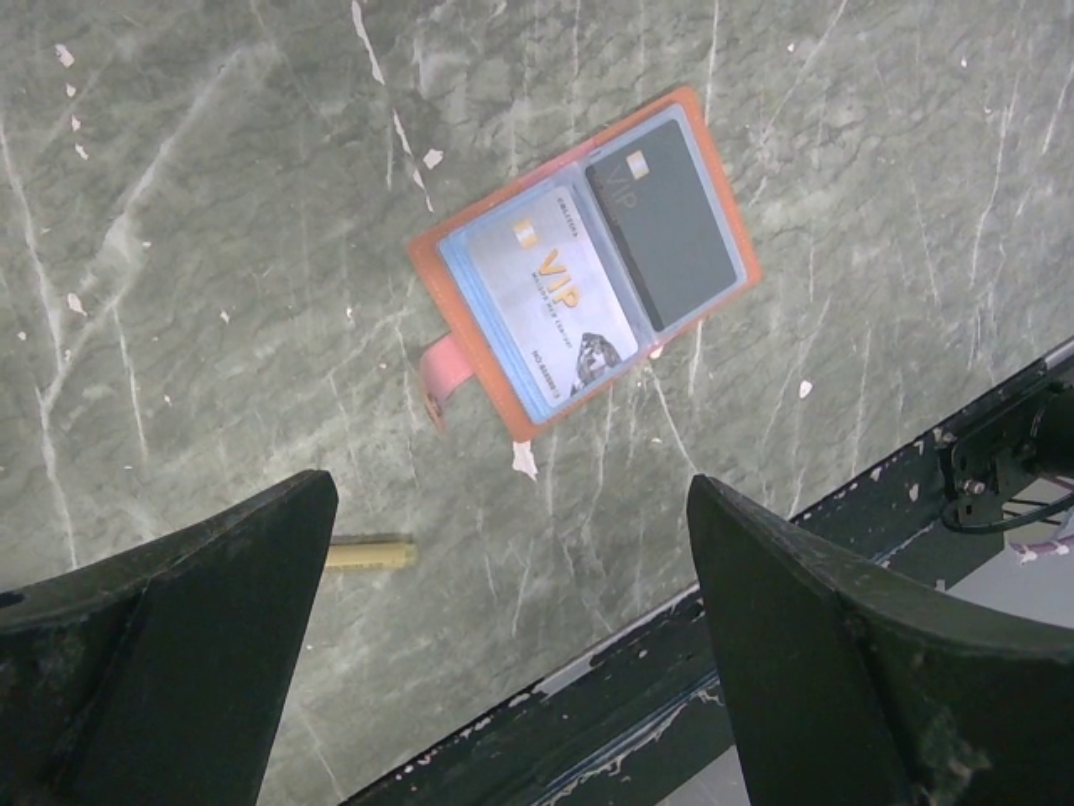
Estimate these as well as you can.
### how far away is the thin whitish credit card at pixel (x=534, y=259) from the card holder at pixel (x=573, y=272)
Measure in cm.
2.0 cm

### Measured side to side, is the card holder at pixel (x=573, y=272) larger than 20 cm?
no

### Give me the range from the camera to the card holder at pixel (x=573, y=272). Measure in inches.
11.7 in

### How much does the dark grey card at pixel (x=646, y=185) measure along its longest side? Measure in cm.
8.6 cm

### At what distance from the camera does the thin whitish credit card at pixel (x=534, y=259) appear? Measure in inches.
11.4 in

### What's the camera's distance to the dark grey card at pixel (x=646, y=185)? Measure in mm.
309 mm

